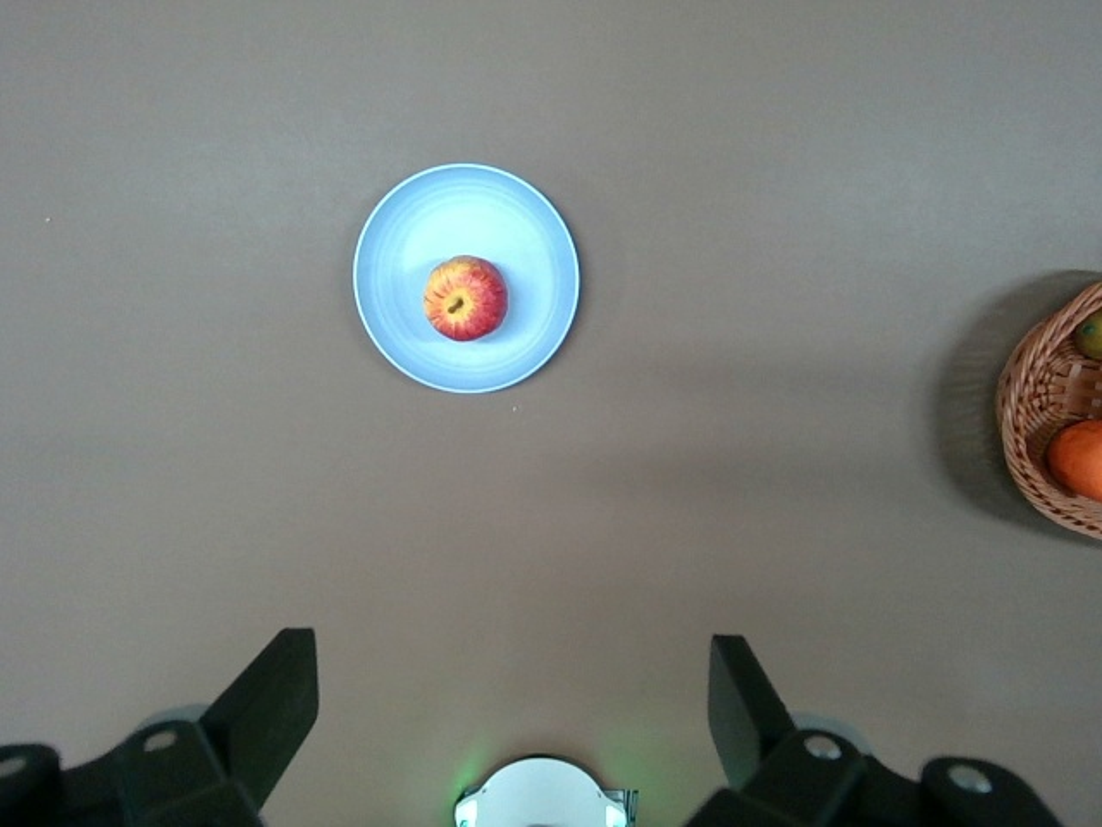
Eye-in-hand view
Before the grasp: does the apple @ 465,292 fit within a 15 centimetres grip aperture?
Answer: Yes.
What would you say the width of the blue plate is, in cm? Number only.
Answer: 20.0
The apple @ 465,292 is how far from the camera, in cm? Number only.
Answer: 55.3
